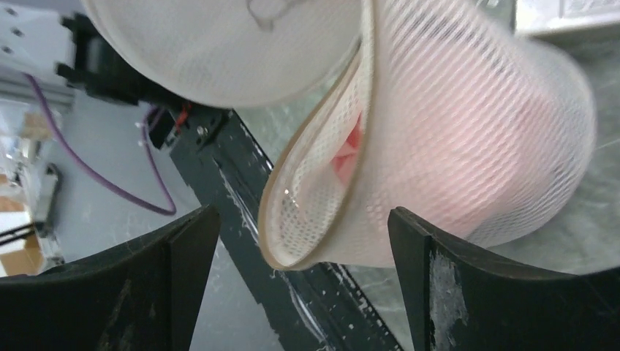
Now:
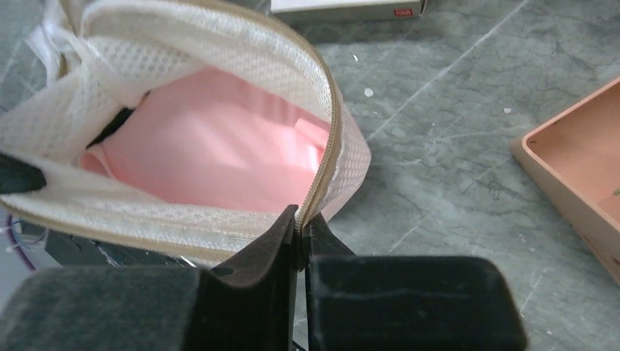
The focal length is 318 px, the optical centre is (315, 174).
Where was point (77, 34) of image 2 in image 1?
out of view
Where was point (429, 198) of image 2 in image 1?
[601, 247]
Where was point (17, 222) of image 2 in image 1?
[152, 122]
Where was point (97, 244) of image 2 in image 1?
[219, 166]
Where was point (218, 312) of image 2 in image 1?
on the gripper
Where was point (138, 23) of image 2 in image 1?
out of view
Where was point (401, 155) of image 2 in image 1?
[584, 192]
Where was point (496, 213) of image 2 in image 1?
out of view
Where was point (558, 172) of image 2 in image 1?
out of view
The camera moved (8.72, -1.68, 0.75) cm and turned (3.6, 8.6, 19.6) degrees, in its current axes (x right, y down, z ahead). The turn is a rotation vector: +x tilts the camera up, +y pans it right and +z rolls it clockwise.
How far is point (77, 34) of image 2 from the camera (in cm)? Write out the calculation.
Match in image 1: out of view, so can't triangulate
Depth by eye: about 16.0 cm
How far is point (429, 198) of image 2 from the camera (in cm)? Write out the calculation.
Match in image 1: (601, 247)
Lens distortion: small
Without the rotation = (601, 247) rotated by (-3.6, -8.6, -19.6) degrees = (536, 176)
Disparity in x = 536 - 429 = 107 px
Pixels from centre = 536 - 315 = 221 px
Depth = (focal length * move right - pixels from centre * move ahead) / disparity = (318 * 8.72 - 221 * 0.75) / 107 = (2772.96 - 165.75) / 107 = 2607.21 / 107 = 24.4 cm
